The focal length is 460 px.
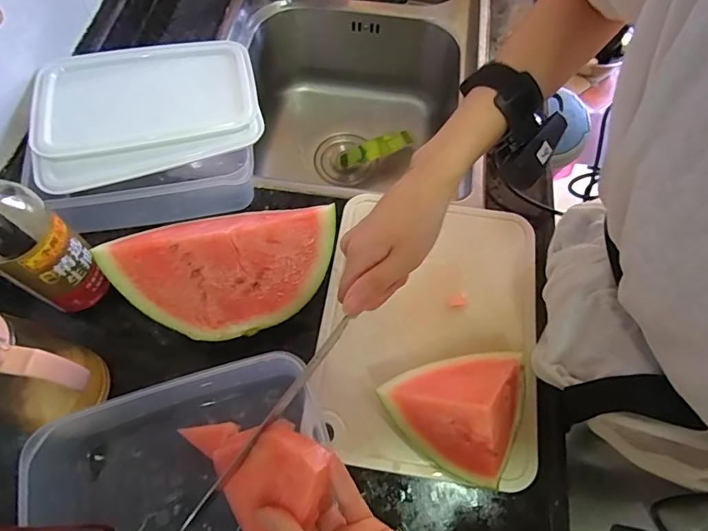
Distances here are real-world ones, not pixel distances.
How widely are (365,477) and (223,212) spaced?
0.319m

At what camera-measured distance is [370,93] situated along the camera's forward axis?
0.827 meters

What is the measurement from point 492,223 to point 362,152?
314 millimetres

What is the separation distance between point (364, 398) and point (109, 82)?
0.447 metres

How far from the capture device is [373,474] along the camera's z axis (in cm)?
41.4

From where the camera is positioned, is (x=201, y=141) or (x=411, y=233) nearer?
(x=411, y=233)

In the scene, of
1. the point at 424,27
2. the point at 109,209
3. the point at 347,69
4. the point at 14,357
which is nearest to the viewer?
the point at 14,357

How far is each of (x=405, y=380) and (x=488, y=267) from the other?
171mm

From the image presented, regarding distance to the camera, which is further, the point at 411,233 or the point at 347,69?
the point at 347,69

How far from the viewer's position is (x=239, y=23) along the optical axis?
0.726 meters

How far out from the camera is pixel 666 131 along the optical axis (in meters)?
0.248

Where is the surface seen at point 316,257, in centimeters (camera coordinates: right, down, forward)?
(-3.5, -0.7, 43.1)

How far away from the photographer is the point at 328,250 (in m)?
0.431

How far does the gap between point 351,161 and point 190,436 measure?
50.5 cm

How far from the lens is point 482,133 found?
358 millimetres

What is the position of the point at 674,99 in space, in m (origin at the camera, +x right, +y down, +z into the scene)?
(0.167, -0.087, 0.240)

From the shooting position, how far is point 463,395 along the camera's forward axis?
1.212 feet

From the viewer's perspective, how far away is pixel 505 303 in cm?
48.5

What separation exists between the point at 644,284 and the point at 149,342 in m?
0.433

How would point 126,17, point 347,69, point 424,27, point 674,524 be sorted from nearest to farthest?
point 674,524 → point 126,17 → point 424,27 → point 347,69

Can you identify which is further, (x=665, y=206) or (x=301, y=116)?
(x=301, y=116)

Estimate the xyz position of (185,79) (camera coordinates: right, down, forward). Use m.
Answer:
(-0.193, -0.213, 0.526)

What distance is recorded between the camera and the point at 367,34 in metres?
0.771
